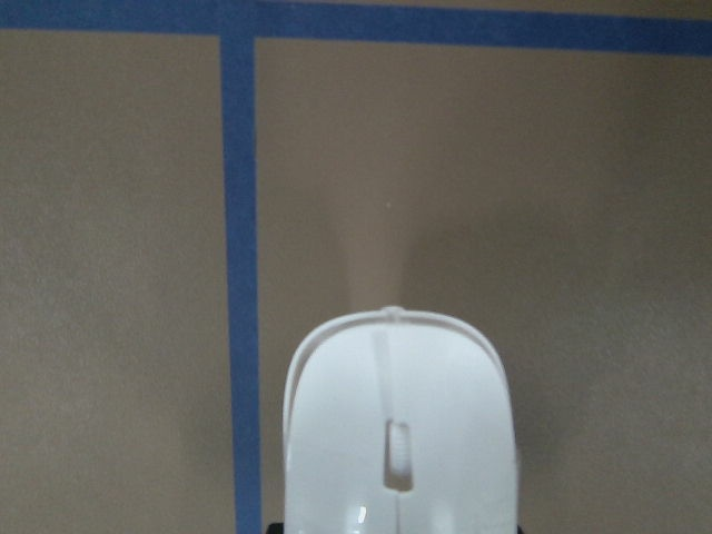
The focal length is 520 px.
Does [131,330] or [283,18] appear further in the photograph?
[131,330]

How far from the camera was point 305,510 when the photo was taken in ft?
0.476

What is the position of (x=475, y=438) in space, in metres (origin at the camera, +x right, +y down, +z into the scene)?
(0.034, 0.048, 0.147)

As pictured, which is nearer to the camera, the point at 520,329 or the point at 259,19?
the point at 259,19

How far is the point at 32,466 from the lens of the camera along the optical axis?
0.625ft

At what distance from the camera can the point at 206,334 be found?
17.5 centimetres

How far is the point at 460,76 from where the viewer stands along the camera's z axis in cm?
15.1

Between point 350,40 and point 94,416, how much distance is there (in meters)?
0.154

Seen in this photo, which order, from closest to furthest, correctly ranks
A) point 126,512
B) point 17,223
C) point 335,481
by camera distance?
point 335,481, point 17,223, point 126,512

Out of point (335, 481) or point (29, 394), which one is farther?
point (29, 394)

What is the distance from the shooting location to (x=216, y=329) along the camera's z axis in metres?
0.175

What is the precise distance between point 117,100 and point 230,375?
0.312 ft

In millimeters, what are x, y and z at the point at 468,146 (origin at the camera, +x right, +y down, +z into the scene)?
(34, -37, 157)

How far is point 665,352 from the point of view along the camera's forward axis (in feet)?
0.587

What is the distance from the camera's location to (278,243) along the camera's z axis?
16.6cm

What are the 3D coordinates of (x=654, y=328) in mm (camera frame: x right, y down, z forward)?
(102, 20, 176)

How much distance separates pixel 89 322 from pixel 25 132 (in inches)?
2.49

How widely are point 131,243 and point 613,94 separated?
0.510 feet

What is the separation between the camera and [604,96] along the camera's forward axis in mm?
153

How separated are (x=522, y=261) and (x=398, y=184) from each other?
0.047 m

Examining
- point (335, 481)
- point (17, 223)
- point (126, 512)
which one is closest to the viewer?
point (335, 481)

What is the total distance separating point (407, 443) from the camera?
0.142m
